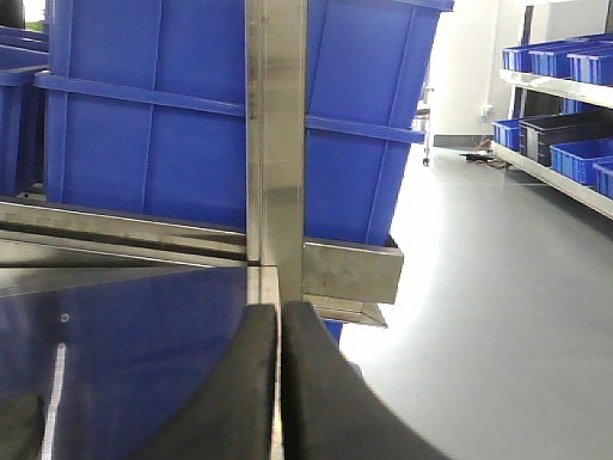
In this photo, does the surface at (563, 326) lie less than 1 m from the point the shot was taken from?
no

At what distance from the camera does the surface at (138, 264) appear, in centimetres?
Approximately 67.4 cm.

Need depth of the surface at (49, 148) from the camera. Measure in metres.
The surface at (49, 148) sits about 0.698 m away.

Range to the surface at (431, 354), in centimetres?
I'd estimate 193.9 cm.

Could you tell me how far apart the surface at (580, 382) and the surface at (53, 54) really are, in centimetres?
171.3 cm or so.

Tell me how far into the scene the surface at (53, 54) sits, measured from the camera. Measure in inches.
Close to 26.1 in.

